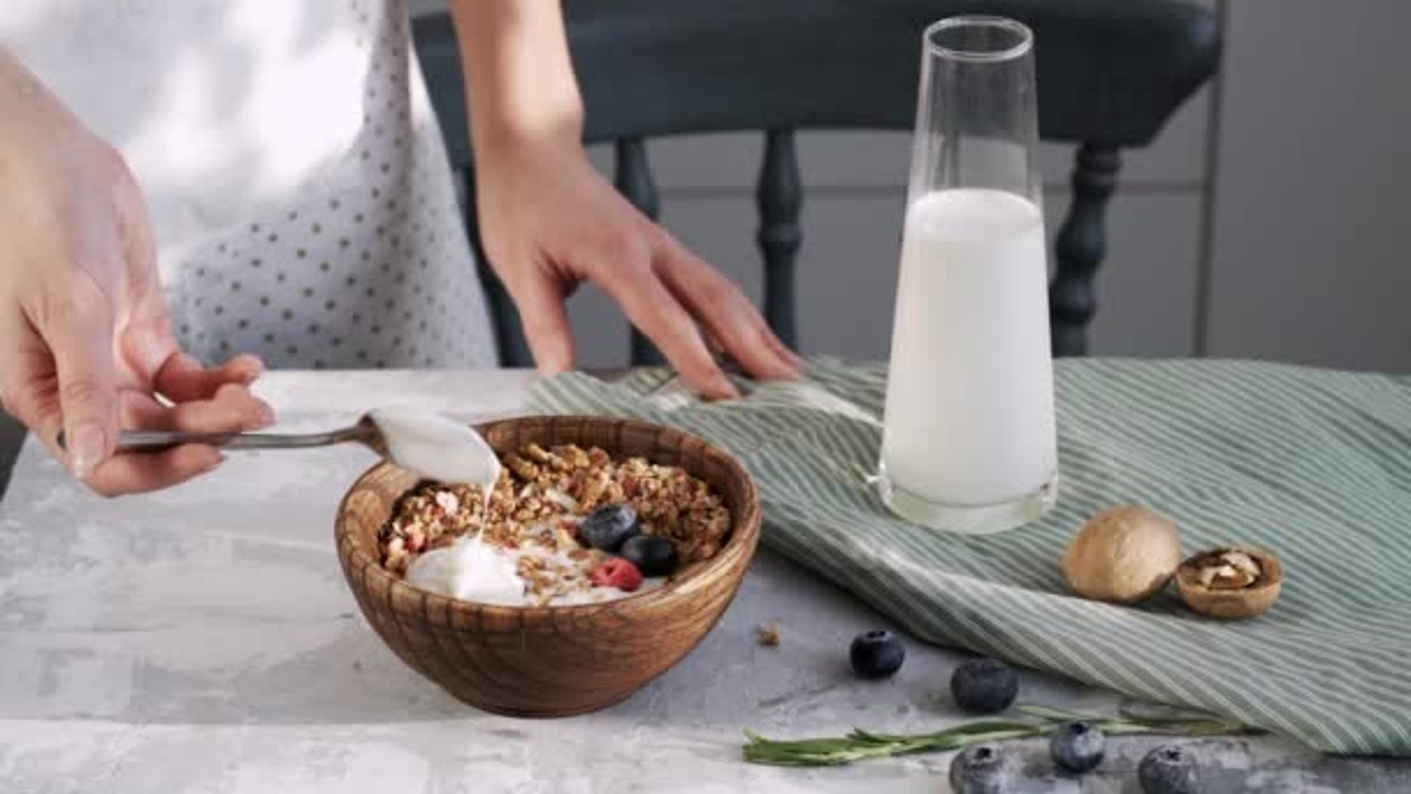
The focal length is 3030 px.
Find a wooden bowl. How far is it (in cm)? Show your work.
Location: (553, 634)
Opposite edges: (372, 621), (753, 551)
Size in pixels = √((753 - 372)² + (621 - 551)²) = 387 px
Real size ≈ 12.4 cm
Distance = focal length · real size / size in pixels = 3030 · 12.4 / 387 = 97.1 cm
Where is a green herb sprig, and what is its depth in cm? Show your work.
Location: (964, 734)
Opposite edges: (746, 753), (1252, 730)
Size in pixels = √((1252 - 746)² + (753 - 730)²) = 507 px
Real size ≈ 16.6 cm
Distance = focal length · real size / size in pixels = 3030 · 16.6 / 507 = 99.2 cm
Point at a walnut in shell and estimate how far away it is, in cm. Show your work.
Location: (1122, 556)
Opposite edges: (1064, 572), (1180, 537)
Size in pixels = √((1180 - 1064)² + (572 - 537)²) = 121 px
Real size ≈ 4.2 cm
Distance = focal length · real size / size in pixels = 3030 · 4.2 / 121 = 105.2 cm
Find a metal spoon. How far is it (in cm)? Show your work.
Location: (249, 439)
Opposite edges: (59, 442), (381, 437)
Size in pixels = √((381 - 59)² + (442 - 437)²) = 322 px
Real size ≈ 11.3 cm
Distance = focal length · real size / size in pixels = 3030 · 11.3 / 322 = 106.3 cm
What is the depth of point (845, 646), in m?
1.05
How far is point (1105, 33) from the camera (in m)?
1.34
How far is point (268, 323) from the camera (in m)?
1.35
